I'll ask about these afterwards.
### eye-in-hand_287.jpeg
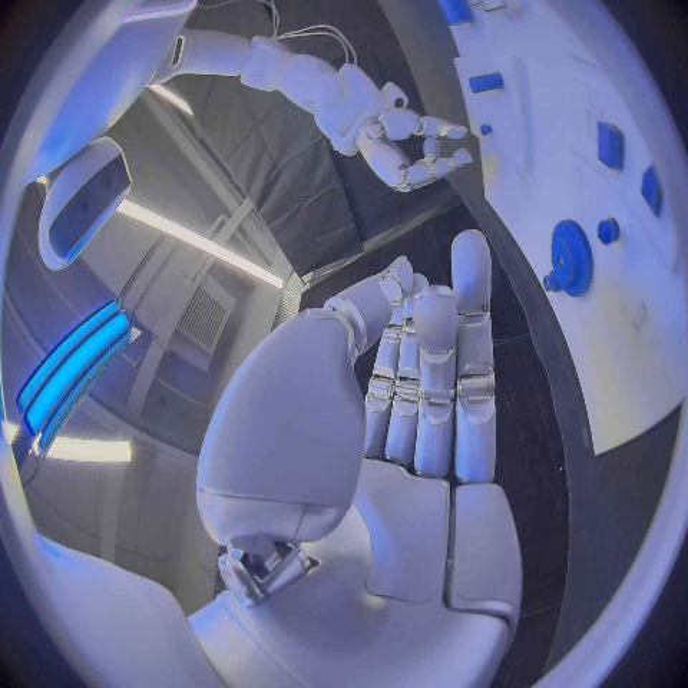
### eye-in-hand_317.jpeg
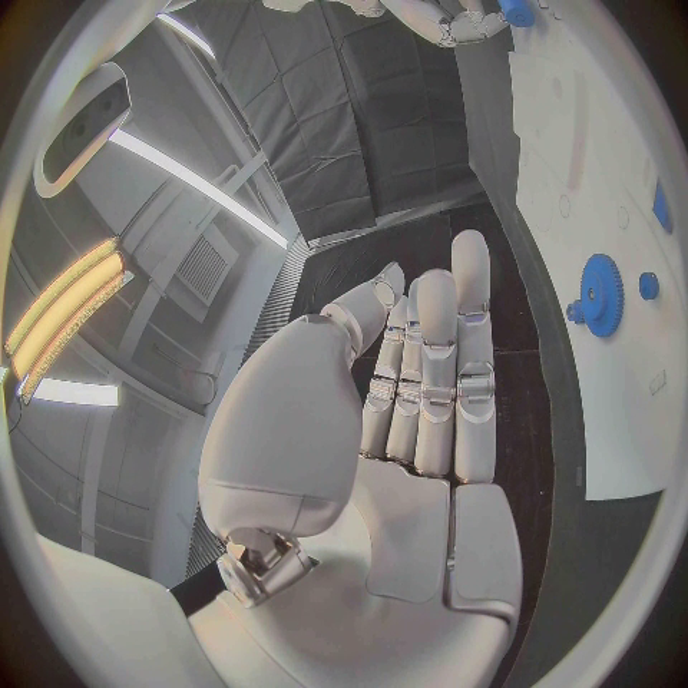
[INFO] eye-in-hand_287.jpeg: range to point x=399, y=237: 1.2 m.
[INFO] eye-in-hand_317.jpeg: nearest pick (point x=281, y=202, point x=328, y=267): Point x=328, y=267.
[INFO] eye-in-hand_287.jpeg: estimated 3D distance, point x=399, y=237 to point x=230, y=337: 1.7 m.
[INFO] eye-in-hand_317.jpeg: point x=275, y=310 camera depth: 1.3 m.
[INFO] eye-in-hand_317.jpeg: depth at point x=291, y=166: 1.0 m.
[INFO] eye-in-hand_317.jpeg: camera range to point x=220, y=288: 1.7 m.
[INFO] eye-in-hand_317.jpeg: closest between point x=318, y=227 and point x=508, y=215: Point x=508, y=215.
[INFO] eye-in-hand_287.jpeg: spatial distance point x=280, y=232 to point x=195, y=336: 1.1 m.
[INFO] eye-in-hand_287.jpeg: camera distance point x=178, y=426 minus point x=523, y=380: 0.7 m.
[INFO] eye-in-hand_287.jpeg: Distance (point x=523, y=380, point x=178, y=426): 2.3 m.
